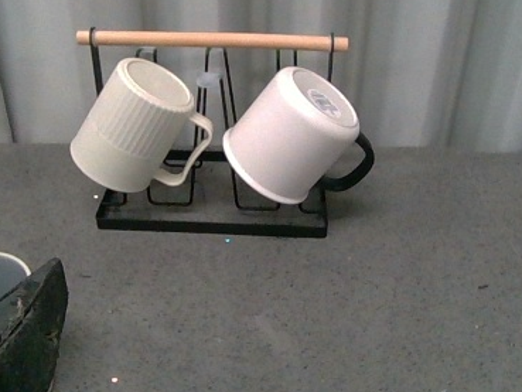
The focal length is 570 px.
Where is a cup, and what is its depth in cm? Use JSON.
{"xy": [132, 126], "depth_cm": 46.8}
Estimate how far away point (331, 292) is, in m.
0.482
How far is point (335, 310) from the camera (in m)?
0.464
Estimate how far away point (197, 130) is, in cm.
54.9
